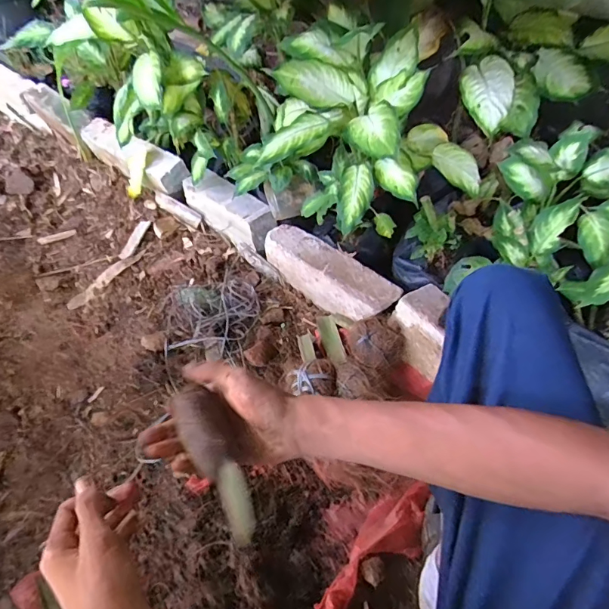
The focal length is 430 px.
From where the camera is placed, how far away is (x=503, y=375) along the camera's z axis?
0.395 meters

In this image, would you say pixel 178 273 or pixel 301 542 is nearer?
pixel 301 542

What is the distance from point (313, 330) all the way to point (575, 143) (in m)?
0.542

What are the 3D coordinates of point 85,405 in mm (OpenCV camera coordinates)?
(-417, 192, 822)

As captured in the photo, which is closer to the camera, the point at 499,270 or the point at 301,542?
the point at 499,270

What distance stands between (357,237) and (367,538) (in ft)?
1.850

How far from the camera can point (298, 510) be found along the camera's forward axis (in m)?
0.697

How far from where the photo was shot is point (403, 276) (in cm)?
87.4

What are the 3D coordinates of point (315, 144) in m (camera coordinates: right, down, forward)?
(0.017, -0.250, 0.673)

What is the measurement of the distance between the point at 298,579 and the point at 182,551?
175 millimetres

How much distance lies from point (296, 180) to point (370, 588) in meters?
0.735

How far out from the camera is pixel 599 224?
2.047ft

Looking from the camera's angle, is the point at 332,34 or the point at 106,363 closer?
the point at 332,34

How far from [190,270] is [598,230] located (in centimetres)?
78.6

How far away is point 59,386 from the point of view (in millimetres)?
853

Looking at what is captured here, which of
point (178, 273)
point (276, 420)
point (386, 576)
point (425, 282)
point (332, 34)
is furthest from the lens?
point (178, 273)

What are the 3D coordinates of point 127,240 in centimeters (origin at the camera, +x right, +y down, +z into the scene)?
(-44.2, -15.9, 107.4)

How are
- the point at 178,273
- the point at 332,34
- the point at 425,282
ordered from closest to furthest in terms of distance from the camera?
the point at 332,34, the point at 425,282, the point at 178,273

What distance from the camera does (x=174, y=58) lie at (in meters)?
0.893

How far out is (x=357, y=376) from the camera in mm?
747

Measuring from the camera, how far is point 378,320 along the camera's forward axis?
0.786 m

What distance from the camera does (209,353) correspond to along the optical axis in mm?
879

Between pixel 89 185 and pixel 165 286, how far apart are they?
0.455 m
